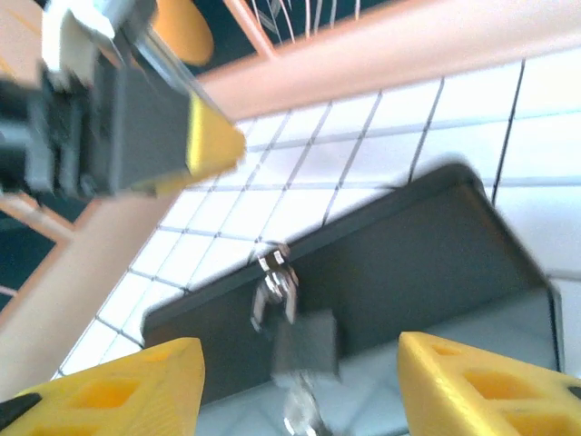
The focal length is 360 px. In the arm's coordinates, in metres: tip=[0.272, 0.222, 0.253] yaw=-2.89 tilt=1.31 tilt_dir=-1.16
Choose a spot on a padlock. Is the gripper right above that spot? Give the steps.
Padlock: pixel (306, 343)
Spot straight below the gripper: below the picture
Error right in the picture ~ -0.030 m
Error up in the picture ~ 0.037 m
Picture right, in the arm's axes = (cos(yaw), sin(yaw)) = (cos(-2.89), sin(-2.89)) = (-0.969, -0.249)
Picture up, in the arm's axes = (-sin(yaw), cos(yaw)) = (0.249, -0.969)
Move = error right * picture right + error up * picture up = -0.030 * (-0.969, -0.249) + 0.037 * (0.249, -0.969) = (0.038, -0.028) m
New position = tip + move = (0.272, 0.222) + (0.038, -0.028) = (0.310, 0.194) m
Distance to move = sqrt(0.038**2 + (-0.028)**2) = 0.047 m
Lined up (within 0.02 m)? 0.047 >= 0.02, so no
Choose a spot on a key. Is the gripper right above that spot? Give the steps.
Key: pixel (300, 420)
Spot straight below the gripper: below the picture
Error right in the picture ~ -0.043 m
Error up in the picture ~ 0.010 m
Picture right, in the arm's axes = (cos(yaw), sin(yaw)) = (cos(-2.89), sin(-2.89)) = (-0.969, -0.249)
Picture up, in the arm's axes = (-sin(yaw), cos(yaw)) = (0.249, -0.969)
Move = error right * picture right + error up * picture up = -0.043 * (-0.969, -0.249) + 0.010 * (0.249, -0.969) = (0.044, 0.001) m
New position = tip + move = (0.272, 0.222) + (0.044, 0.001) = (0.316, 0.223) m
Distance to move = sqrt(0.044**2 + 0.001**2) = 0.044 m
Lined up (within 0.02 m)? 0.044 >= 0.02, so no
